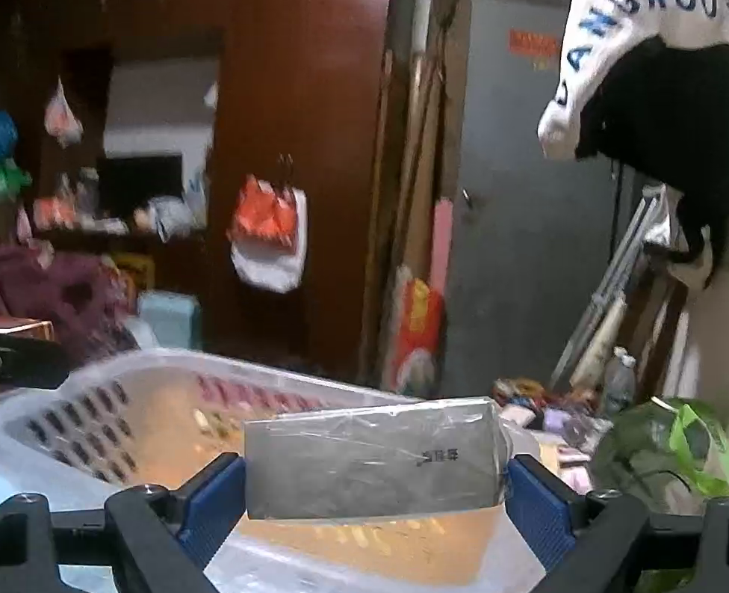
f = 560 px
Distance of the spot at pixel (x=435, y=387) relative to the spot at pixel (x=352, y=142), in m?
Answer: 1.20 meters
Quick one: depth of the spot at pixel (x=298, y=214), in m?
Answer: 2.37 meters
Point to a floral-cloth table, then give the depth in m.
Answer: not visible
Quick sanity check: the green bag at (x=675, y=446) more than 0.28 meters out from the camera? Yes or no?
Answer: yes
